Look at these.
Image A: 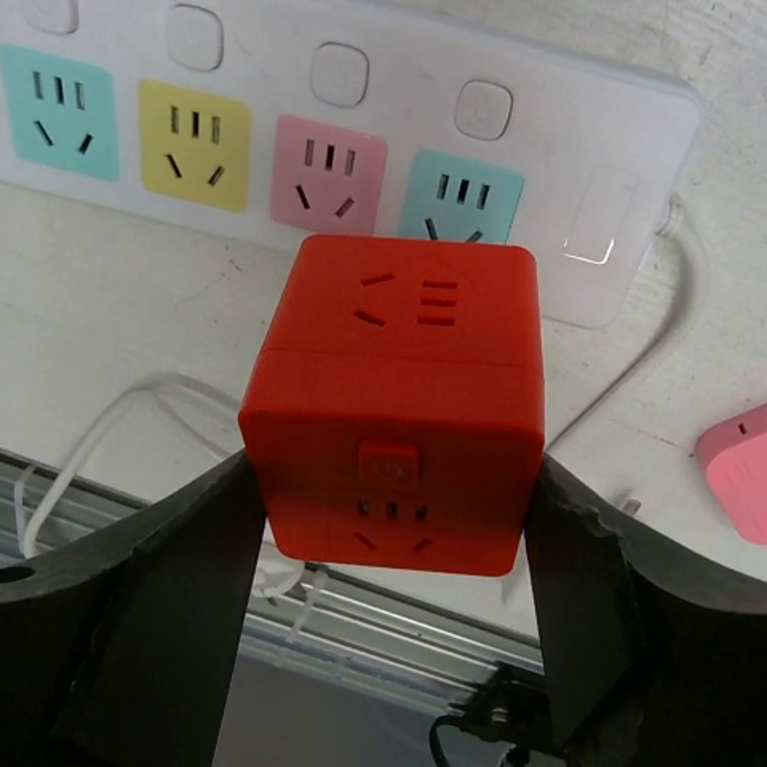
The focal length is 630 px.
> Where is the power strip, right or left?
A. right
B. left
B
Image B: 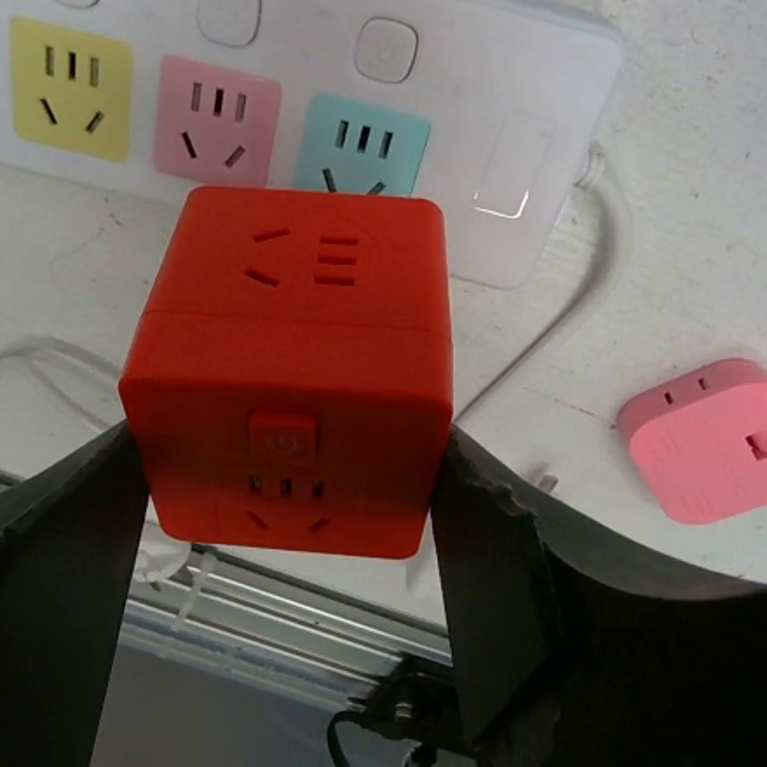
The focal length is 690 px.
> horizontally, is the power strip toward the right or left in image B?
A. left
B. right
A
